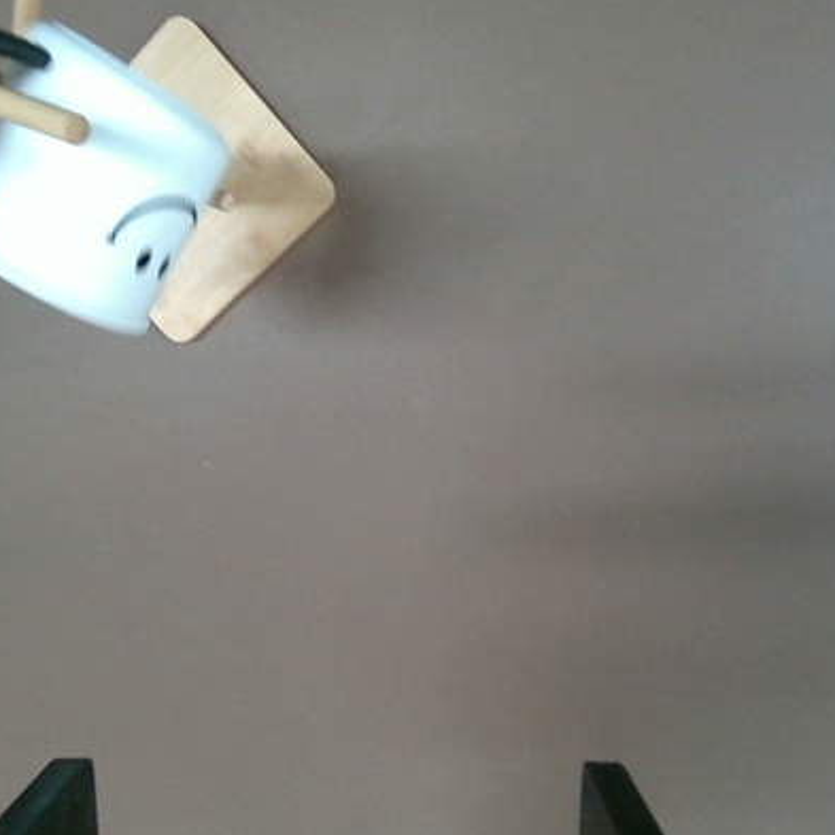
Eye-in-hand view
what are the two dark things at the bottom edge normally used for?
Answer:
gripping and picking things up
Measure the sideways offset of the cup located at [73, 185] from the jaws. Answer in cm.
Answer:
left by 10.6 cm
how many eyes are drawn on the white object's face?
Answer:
there are two eyes drawn on it.
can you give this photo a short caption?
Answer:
white cup on a wooden stand
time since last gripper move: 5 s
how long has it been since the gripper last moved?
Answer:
5 seconds
